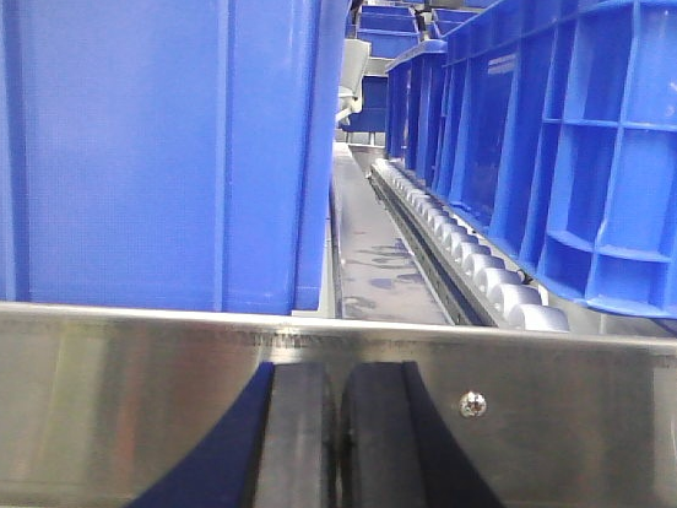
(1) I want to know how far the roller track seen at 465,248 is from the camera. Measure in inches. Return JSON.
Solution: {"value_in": 16.9}
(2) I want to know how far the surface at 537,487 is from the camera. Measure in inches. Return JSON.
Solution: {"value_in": 8.9}
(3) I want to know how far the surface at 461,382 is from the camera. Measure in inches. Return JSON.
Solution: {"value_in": 9.2}
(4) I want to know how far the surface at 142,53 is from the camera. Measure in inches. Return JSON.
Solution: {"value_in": 7.7}
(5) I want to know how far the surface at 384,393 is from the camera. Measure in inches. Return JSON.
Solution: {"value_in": 3.9}
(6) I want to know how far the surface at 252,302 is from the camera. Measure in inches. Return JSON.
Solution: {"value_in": 8.9}
